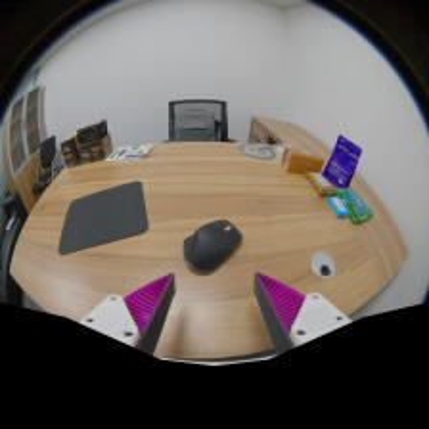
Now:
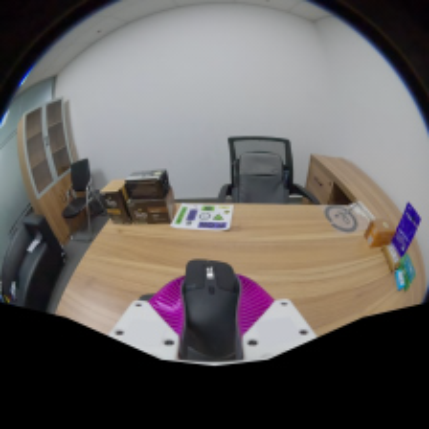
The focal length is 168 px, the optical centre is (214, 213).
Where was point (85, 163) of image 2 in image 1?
[52, 140]
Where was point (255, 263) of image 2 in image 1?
[157, 172]
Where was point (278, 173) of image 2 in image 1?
[211, 127]
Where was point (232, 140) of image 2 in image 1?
[172, 104]
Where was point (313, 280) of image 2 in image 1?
[205, 183]
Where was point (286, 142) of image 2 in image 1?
[223, 104]
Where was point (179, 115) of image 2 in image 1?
[134, 89]
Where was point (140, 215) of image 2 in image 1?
[85, 155]
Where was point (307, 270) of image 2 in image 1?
[201, 177]
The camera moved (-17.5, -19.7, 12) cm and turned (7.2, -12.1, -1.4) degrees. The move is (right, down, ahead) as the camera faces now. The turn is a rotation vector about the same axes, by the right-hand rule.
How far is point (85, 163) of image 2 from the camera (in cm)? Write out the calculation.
Match in image 1: (52, 140)
Lens distortion: too large to triangulate
Depth ≈ 143.0 cm
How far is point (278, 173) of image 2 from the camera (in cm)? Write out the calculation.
Match in image 1: (211, 127)
Lens distortion: too large to triangulate
Depth ≈ 93.8 cm
